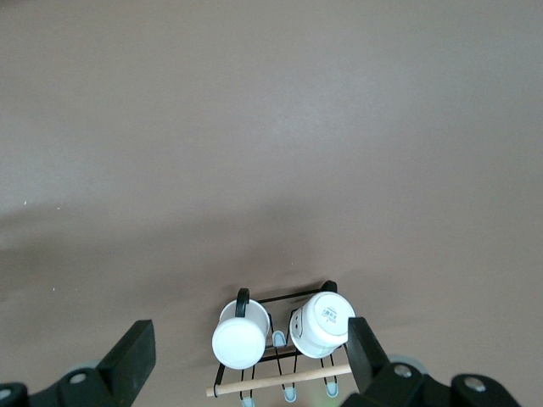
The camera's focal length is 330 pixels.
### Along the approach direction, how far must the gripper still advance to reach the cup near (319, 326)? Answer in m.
0.335 metres

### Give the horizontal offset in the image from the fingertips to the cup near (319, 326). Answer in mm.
86 millimetres to the right

